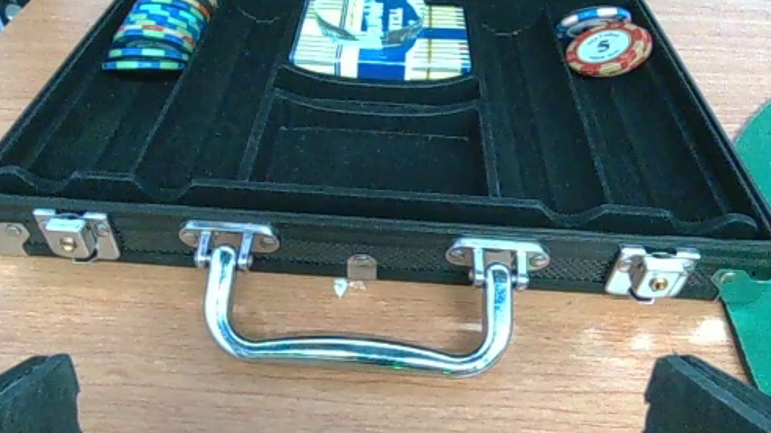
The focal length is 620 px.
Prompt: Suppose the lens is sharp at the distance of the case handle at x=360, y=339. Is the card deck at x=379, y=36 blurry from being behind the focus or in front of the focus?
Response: behind the focus

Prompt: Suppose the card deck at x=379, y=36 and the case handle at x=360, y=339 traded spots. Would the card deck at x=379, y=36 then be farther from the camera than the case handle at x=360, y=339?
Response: no

